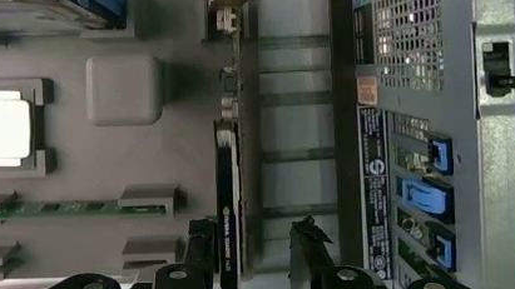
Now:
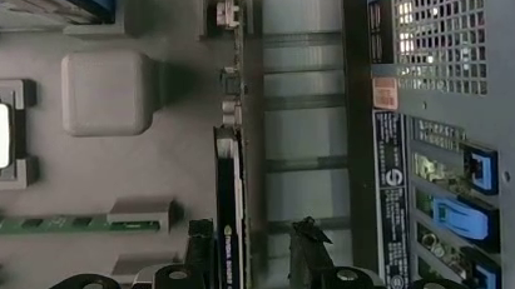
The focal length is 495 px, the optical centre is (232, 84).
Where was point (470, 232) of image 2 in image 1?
[432, 207]
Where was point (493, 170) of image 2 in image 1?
[448, 154]
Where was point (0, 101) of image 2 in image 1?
[22, 98]
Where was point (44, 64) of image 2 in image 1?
[61, 64]
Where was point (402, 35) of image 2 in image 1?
[382, 39]
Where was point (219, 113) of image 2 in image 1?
[219, 108]
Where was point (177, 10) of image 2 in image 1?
[180, 16]
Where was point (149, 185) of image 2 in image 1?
[156, 174]
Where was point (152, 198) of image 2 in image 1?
[158, 185]
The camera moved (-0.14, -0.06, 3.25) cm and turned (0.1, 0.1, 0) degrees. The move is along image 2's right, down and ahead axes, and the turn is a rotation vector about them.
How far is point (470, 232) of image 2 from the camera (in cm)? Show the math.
Match in image 1: (432, 207)
Lens distortion: small
With the camera's turn undone = (432, 207) rotated by (-0.1, -0.1, 0) degrees = (431, 208)
Parallax in x = 431 - 470 = -39 px
Pixels from centre = 431 - 232 = 199 px
Depth = (focal length * move right - pixels from centre * move ahead) / parallax = (495 * (-0.14) - 199 * 3.25) / (-39) = (-69.3 - 646.75) / (-39) = -716.05 / (-39) = 18.4 cm
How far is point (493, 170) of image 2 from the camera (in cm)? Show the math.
Match in image 1: (448, 154)
Lens distortion: small
With the camera's turn undone = (448, 154) rotated by (-0.1, -0.1, 0) degrees = (447, 155)
Parallax in x = 447 - 493 = -46 px
Pixels from centre = 447 - 232 = 215 px
Depth = (focal length * move right - pixels from centre * move ahead) / parallax = (495 * (-0.14) - 215 * 3.25) / (-46) = (-69.3 - 698.75) / (-46) = -768.05 / (-46) = 16.7 cm
